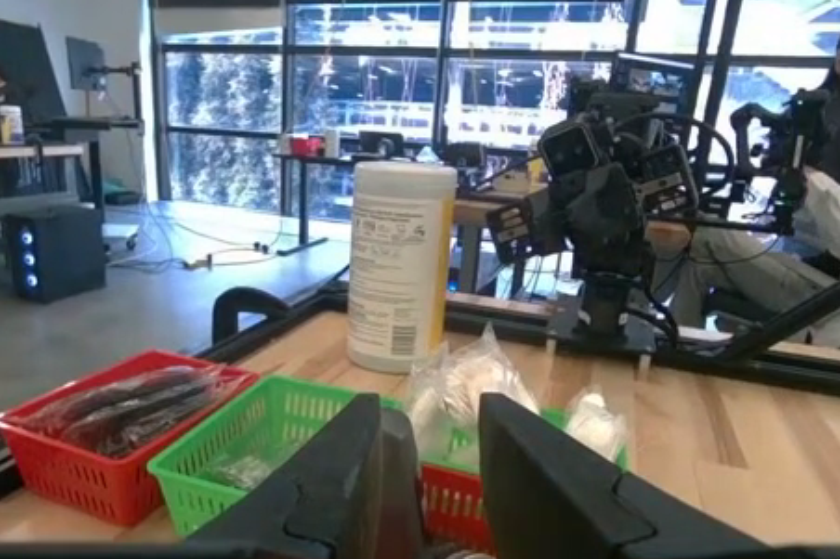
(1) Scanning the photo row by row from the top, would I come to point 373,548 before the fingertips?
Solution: No
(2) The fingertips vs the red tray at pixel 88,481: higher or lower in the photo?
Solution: Higher
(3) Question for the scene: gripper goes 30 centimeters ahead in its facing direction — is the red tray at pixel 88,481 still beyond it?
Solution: No
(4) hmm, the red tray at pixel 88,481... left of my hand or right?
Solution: Left
